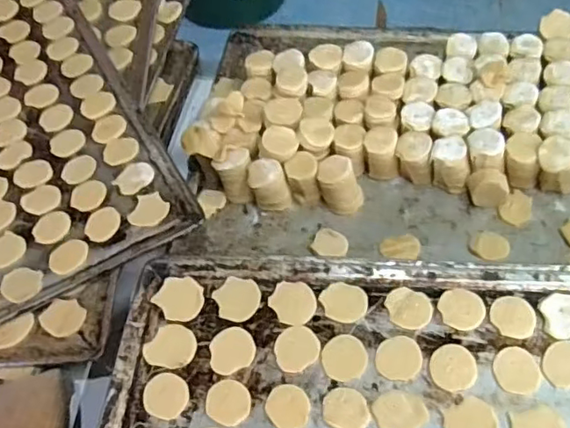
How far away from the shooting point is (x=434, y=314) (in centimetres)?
37.6

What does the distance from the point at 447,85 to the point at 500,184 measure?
115 millimetres

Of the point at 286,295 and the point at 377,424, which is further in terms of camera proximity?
the point at 286,295

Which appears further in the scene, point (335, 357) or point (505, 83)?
point (505, 83)

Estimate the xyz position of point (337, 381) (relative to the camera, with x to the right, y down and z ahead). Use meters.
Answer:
(0.034, 0.108, 0.355)

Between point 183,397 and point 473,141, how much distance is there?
325 millimetres

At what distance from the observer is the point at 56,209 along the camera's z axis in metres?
0.488

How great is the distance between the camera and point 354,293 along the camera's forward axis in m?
0.390

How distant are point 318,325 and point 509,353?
126mm

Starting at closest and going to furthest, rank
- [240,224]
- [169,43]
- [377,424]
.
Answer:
[377,424]
[240,224]
[169,43]

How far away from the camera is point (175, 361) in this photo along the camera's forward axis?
37.5 cm

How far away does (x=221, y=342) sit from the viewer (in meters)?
0.381

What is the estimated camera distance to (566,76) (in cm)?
53.7

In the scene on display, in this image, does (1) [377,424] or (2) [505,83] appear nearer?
(1) [377,424]

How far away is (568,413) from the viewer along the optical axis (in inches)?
12.83

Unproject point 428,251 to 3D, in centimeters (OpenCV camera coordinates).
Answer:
(12.2, 3.4, 48.2)

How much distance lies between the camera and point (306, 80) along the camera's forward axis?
0.564 metres

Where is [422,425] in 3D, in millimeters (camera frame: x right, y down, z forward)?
(85, 129, 331)

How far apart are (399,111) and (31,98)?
33.9 cm

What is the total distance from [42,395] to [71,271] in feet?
0.342

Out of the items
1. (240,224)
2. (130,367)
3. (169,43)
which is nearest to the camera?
(130,367)

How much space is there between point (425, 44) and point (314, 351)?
394 millimetres

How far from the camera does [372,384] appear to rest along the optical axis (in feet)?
1.158
